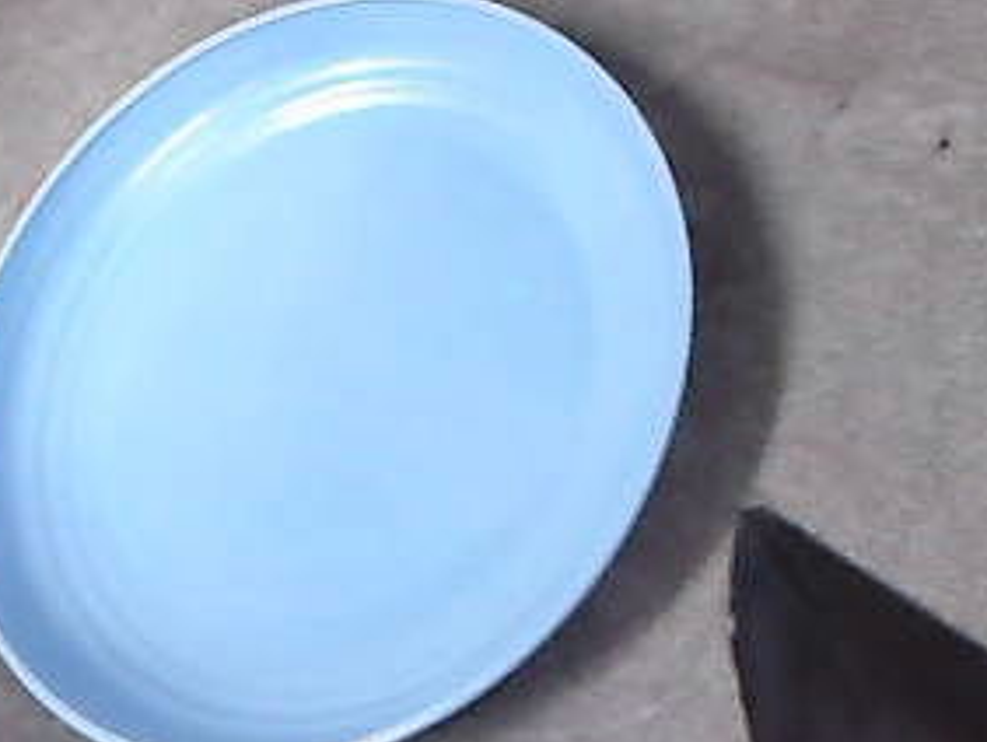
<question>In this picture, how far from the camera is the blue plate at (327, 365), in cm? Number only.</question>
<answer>39.2</answer>
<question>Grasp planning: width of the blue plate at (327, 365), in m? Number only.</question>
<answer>0.194</answer>
